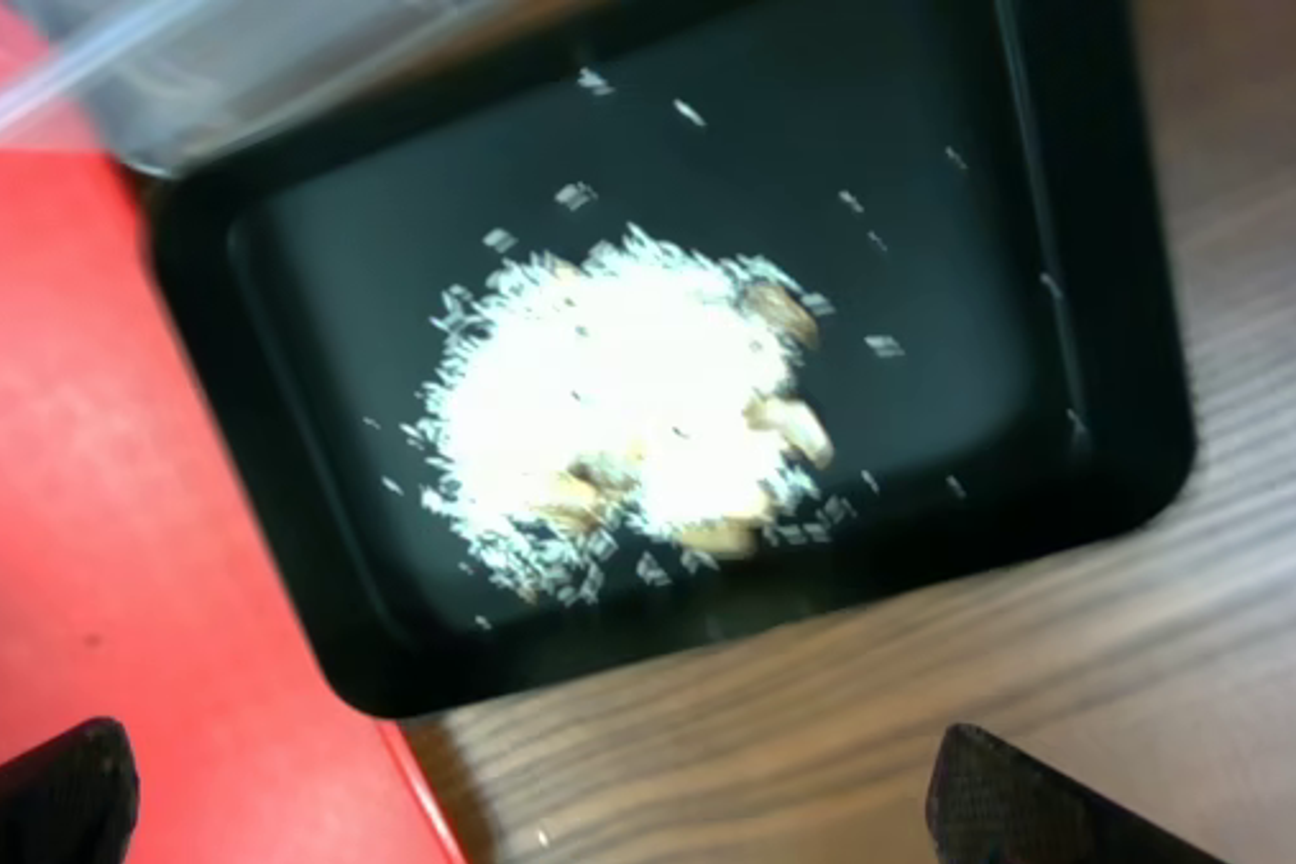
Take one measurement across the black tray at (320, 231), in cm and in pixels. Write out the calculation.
Physical size ~ 27.1 cm
Edges: (229, 441), (1155, 191)
Size in the image = sqrt((1155 - 229)**2 + (441 - 191)**2) = 959 px
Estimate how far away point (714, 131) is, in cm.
25.2
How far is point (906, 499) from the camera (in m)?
0.276
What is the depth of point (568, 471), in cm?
28.0
